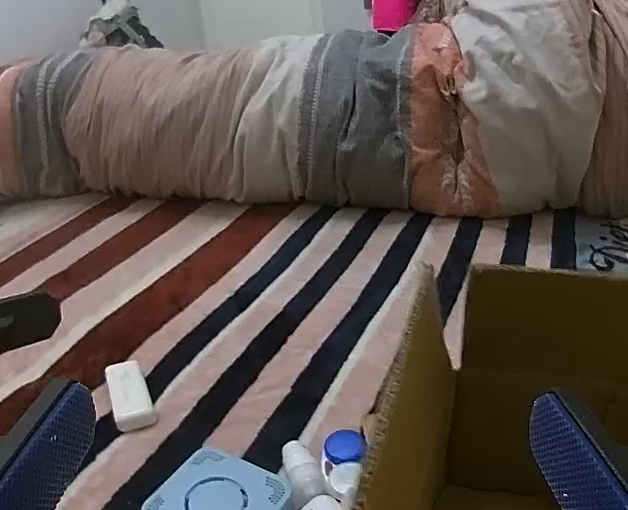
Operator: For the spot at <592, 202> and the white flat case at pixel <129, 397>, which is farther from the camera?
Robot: spot at <592, 202>
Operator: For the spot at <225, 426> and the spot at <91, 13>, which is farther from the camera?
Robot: spot at <91, 13>
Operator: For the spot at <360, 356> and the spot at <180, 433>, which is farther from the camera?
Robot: spot at <360, 356>
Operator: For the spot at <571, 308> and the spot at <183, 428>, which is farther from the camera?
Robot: spot at <183, 428>
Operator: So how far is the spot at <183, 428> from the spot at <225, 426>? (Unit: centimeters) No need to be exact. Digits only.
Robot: 4
